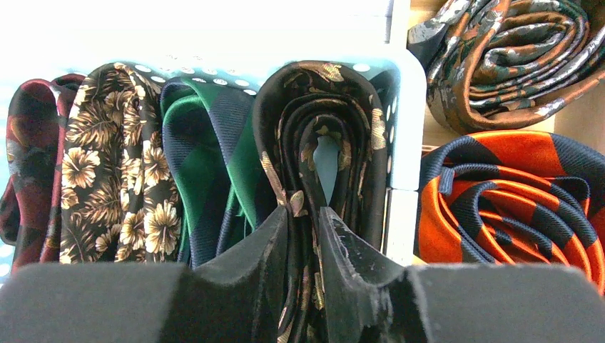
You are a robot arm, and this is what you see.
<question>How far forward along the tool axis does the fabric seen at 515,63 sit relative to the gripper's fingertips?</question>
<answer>7.9 cm.</answer>
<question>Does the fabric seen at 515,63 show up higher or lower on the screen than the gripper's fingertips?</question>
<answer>The fabric seen at 515,63 is higher in the camera image.</answer>
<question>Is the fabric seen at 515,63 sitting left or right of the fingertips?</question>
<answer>My answer: right.</answer>
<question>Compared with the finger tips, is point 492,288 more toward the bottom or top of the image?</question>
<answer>Point 492,288 is nearer the bottom of the image than the finger tips.</answer>
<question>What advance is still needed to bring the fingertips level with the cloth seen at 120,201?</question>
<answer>About 3.2 cm.</answer>
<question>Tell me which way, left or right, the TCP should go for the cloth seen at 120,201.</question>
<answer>Confirmed: left.</answer>
